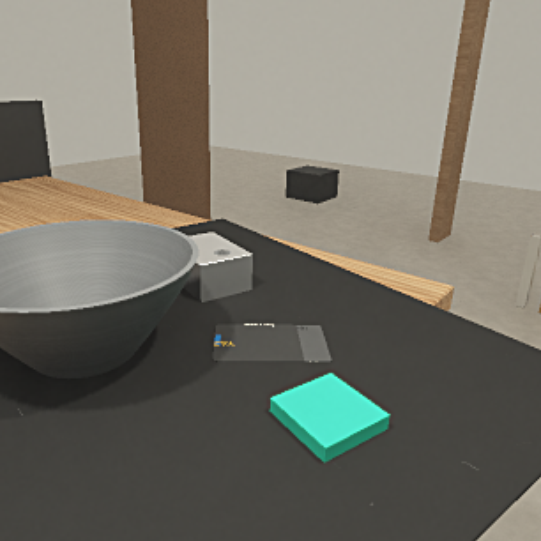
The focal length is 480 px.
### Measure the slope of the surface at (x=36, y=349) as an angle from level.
57°

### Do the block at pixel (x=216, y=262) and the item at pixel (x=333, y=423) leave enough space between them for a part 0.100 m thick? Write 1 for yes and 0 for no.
1

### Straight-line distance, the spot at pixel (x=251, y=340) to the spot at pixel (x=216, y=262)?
0.088 m

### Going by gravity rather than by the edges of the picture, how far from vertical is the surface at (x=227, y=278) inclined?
0°

